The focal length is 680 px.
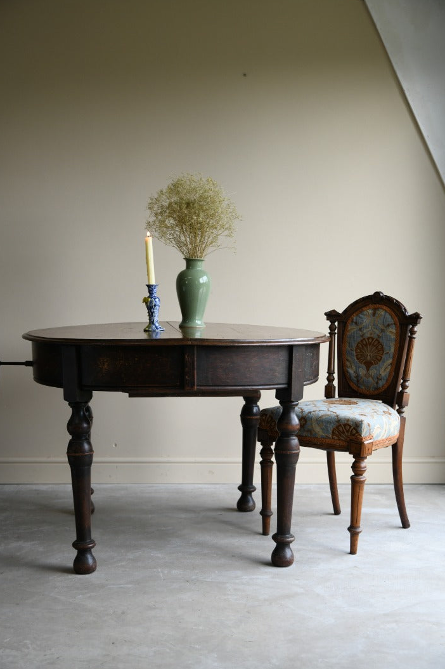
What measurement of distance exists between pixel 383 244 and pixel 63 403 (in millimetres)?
1874

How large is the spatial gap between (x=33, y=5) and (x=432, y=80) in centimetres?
208

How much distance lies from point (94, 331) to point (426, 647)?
150 cm

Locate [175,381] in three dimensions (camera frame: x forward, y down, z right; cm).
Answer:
(223, 15, -15)

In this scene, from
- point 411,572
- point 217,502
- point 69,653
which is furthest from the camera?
point 217,502

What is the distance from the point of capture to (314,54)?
11.6 ft

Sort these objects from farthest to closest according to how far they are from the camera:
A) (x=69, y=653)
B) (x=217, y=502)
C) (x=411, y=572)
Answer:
(x=217, y=502) > (x=411, y=572) > (x=69, y=653)

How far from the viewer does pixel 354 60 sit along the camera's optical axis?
11.7ft

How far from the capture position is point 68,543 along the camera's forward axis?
8.72 feet

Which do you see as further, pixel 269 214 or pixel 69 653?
pixel 269 214

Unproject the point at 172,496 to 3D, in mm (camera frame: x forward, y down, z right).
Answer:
(3343, 789, -243)

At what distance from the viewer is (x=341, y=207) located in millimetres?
3597

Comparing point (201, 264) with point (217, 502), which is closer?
point (201, 264)

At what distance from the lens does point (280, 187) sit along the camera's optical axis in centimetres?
358

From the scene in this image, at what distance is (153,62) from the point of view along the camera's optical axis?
3.51m

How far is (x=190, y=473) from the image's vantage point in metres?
3.57

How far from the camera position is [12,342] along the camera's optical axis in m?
3.54

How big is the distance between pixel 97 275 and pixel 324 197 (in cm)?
126

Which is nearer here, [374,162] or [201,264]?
[201,264]

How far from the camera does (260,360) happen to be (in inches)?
89.6

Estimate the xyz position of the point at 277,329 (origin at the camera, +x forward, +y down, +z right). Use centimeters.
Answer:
(279, -2, 22)

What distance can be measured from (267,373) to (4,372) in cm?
179

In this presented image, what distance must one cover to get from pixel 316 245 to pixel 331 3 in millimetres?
1245
